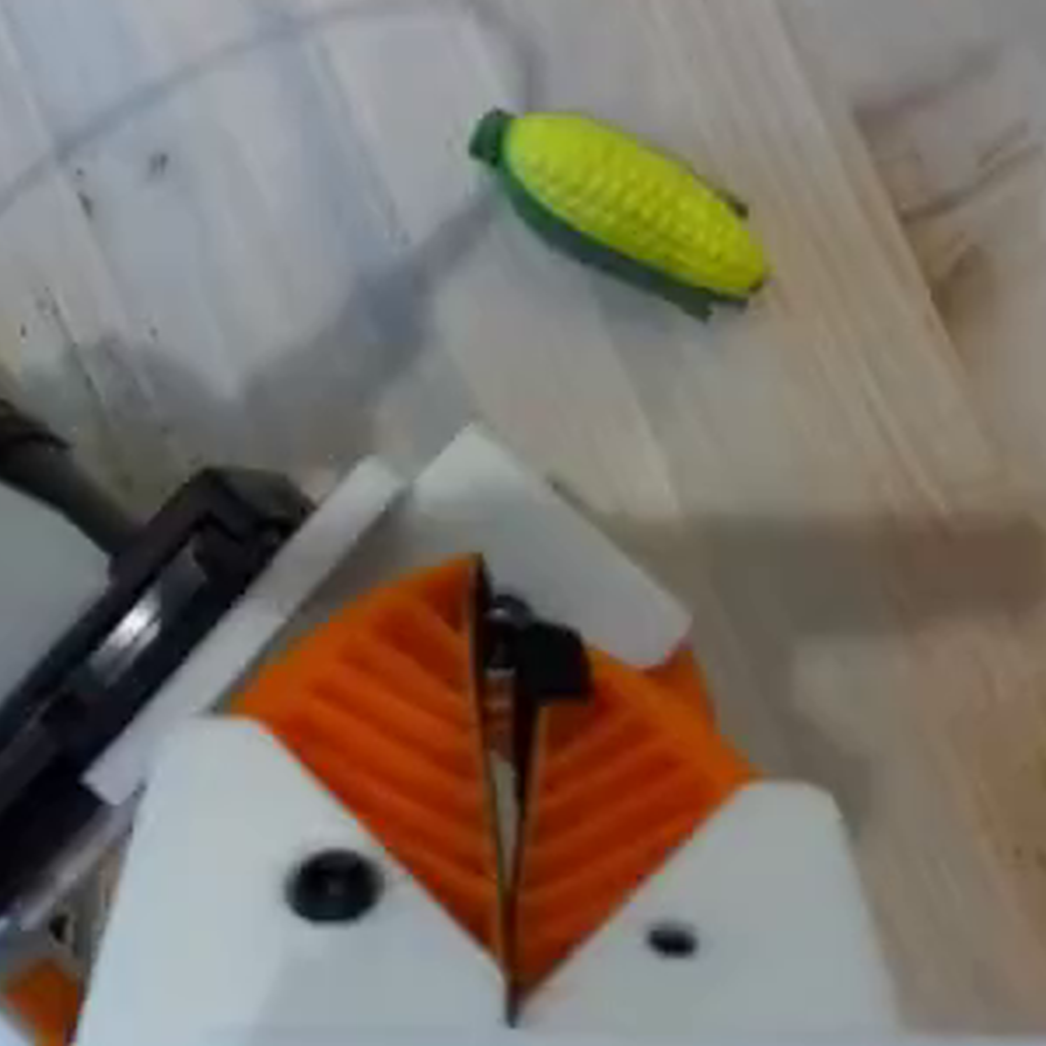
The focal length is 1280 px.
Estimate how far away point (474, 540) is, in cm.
21.3
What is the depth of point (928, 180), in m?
0.378
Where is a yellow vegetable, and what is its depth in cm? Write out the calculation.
Location: (620, 208)
Endpoints: (477, 134), (765, 278)
Size in the image = sqrt((765 - 477)^2 + (278 - 134)^2) = 322 px
Actual size: about 9.2 cm
Depth = focal length * actual size / size in the image = 1280 * 9.2 / 322 = 36.6 cm
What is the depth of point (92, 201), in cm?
40.6
